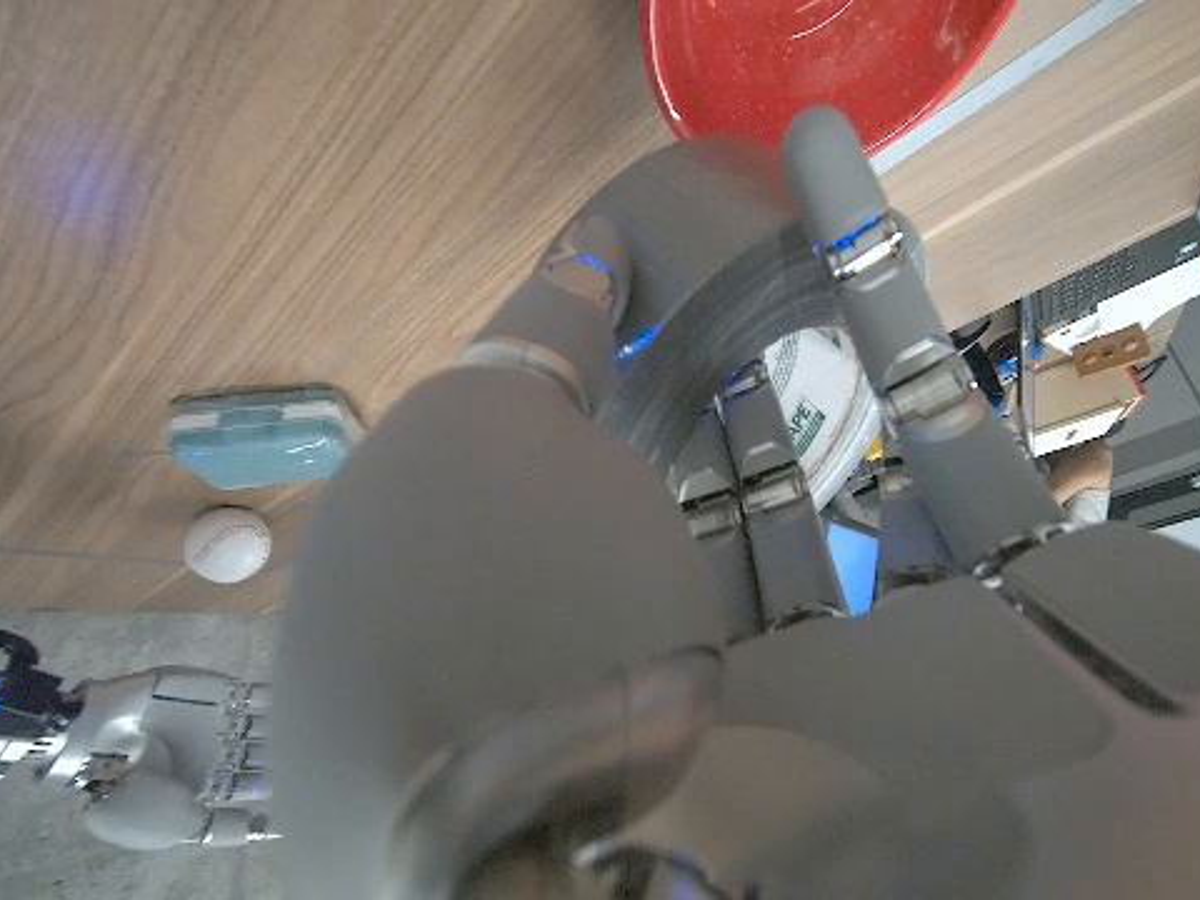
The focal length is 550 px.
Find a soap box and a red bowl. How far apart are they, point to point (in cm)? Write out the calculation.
Soap box: at (268, 431), depth ≈ 42.1 cm
Red bowl: at (823, 58), depth ≈ 27.8 cm
Offset across the image ≈ 41.6 cm
Depth offset = 42.1 − 27.8 = 14.3 cm
Total distance = √(offset across the image² + depth offset²) = √(41.6² + 14.3²) = 44.0 cm
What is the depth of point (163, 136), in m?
0.262
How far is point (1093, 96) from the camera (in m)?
0.357
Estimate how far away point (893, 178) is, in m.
0.382
